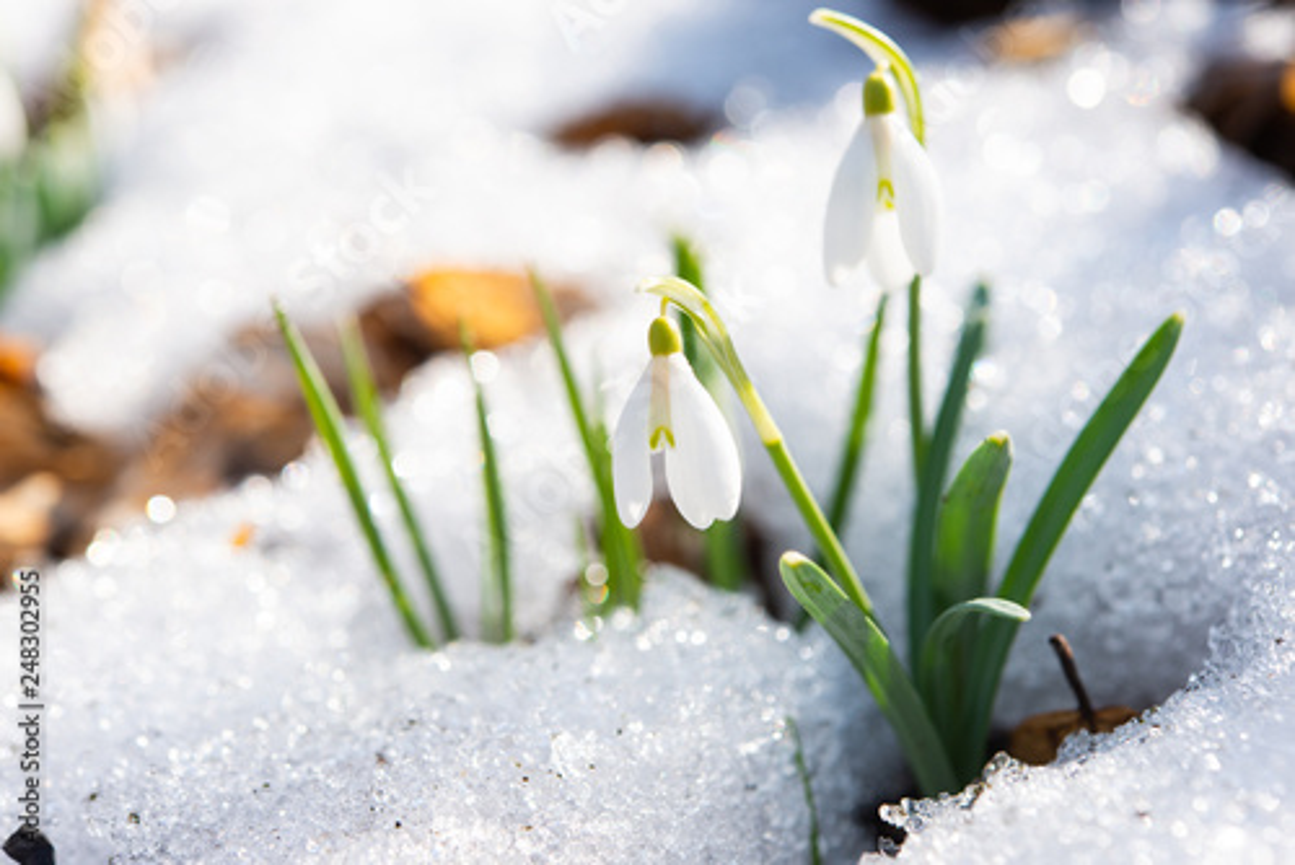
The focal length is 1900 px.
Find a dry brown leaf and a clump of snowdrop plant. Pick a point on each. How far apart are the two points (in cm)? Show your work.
Dry brown leaf: at (638, 123), depth ≈ 56.3 cm
Clump of snowdrop plant: at (941, 508), depth ≈ 28.0 cm
Offset in the image plane ≈ 11.3 cm
Depth offset = 56.3 - 28.0 = 28.3 cm
Straight-line distance = √(offset in the image plane² + depth offset²) = √(11.3² + 28.3²) = 30.5 cm
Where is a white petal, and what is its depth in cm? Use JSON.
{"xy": [700, 451], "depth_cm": 24.1}
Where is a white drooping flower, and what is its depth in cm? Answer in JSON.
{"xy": [881, 200], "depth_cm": 25.8}
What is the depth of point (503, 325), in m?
0.439
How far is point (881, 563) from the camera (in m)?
0.336
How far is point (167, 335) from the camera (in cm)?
46.3
